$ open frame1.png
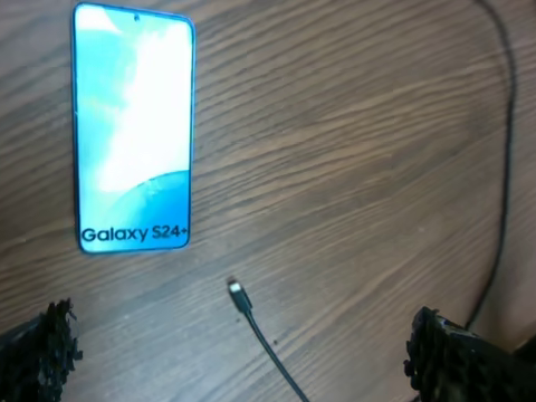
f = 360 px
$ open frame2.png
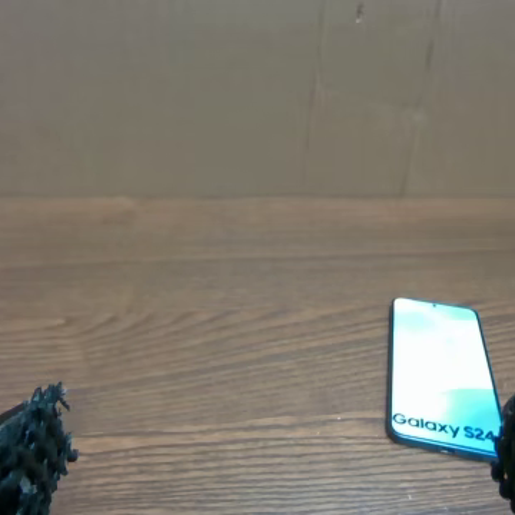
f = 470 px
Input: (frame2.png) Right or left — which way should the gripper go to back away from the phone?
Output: left
